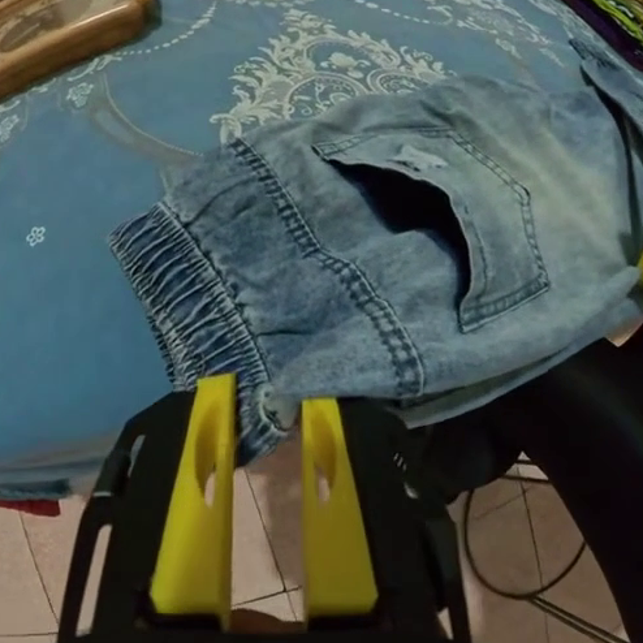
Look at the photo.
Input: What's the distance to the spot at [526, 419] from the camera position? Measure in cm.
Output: About 38.5 cm.
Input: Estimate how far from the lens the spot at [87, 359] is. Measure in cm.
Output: That's 30.3 cm.
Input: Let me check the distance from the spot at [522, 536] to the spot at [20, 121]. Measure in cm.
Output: Approximately 159.6 cm.
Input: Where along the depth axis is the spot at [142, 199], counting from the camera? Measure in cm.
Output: I'd estimate 37.0 cm.
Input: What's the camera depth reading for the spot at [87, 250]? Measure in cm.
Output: 34.1 cm.
